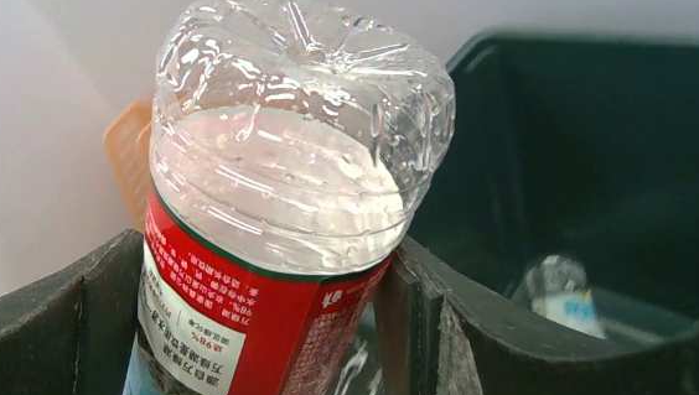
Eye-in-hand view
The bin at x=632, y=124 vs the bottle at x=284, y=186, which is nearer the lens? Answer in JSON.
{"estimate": "bottle"}

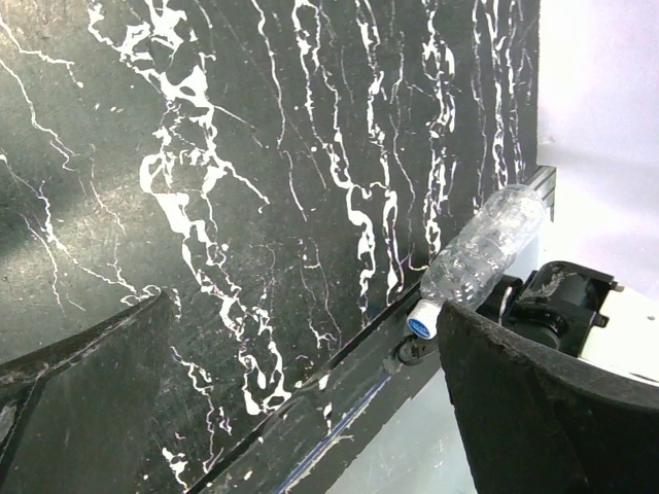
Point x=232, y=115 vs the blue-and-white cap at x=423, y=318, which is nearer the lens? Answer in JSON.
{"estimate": "point x=232, y=115"}

